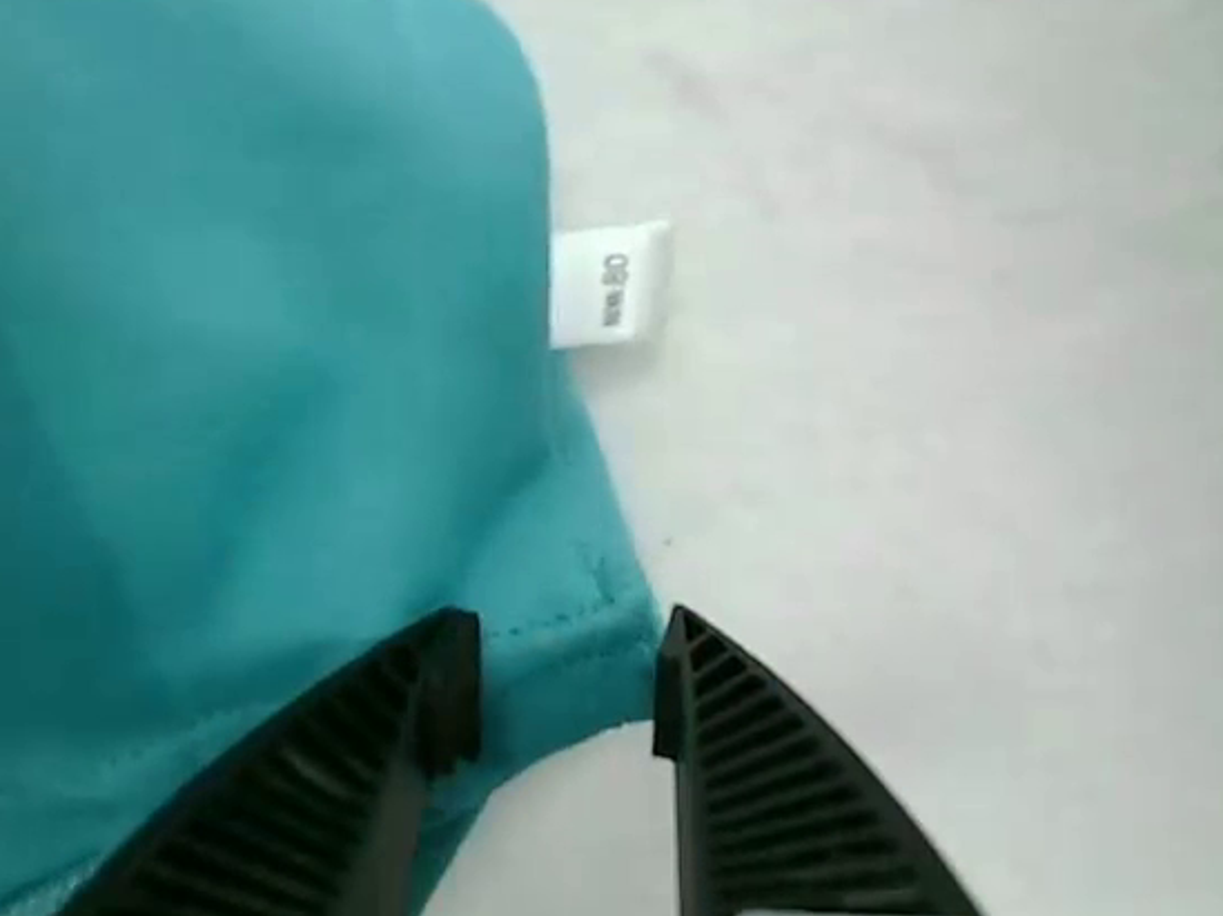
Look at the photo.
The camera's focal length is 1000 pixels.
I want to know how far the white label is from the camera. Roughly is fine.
About 13 cm.

